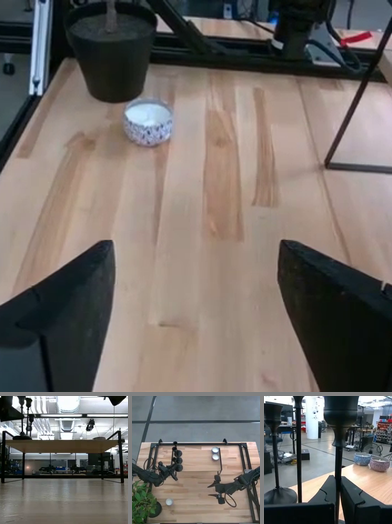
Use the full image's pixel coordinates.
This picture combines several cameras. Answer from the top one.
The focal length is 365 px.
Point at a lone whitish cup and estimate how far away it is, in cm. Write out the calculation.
Location: (148, 120)
Endpoints: (123, 122), (172, 122)
Size in the image = 172 − 123 = 49 px
True size ≈ 5.8 cm
Depth = focal length × true size / size in the image = 365 × 5.8 / 49 = 43.2 cm
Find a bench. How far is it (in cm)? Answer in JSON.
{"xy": [239, 222], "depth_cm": 37.9}
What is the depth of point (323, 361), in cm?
8.3
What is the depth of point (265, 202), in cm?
39.8
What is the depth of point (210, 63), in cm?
57.2
